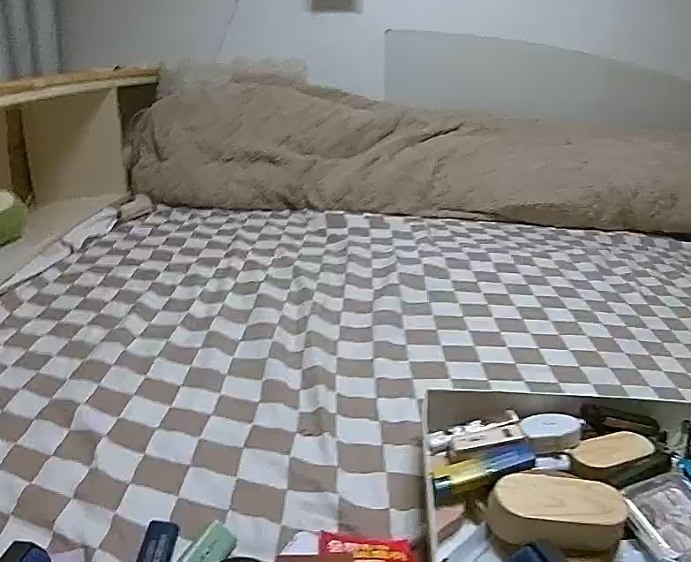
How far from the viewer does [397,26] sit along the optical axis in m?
1.280

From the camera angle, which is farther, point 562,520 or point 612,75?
point 612,75

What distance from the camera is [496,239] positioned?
3.248ft

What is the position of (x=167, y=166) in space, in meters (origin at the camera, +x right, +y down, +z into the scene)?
(-0.365, -0.252, 1.088)

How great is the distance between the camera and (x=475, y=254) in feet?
2.882

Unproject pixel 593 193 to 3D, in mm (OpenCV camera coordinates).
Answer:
(524, -204, 1060)

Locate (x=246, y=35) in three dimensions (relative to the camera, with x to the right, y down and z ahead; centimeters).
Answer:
(-23.3, -64.9, 130.2)

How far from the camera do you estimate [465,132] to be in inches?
46.46

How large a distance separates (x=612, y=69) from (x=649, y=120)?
17.1 cm

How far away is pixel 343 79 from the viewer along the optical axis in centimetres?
133.7

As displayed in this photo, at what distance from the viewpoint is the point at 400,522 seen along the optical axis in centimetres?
35.4

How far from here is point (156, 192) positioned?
3.561 ft

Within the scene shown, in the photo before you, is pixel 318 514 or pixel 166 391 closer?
pixel 318 514

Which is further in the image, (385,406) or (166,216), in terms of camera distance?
(166,216)

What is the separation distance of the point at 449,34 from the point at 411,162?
435 millimetres

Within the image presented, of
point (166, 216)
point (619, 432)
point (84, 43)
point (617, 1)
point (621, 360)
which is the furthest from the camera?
point (84, 43)

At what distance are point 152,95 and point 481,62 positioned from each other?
82.8 cm

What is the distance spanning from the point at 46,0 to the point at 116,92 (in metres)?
0.497

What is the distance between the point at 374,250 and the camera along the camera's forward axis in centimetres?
89.3

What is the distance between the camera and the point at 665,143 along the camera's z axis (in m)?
1.106

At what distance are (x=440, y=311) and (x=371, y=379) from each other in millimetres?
190

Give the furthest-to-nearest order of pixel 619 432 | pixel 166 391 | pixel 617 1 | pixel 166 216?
1. pixel 617 1
2. pixel 166 216
3. pixel 166 391
4. pixel 619 432

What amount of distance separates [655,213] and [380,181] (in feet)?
1.975
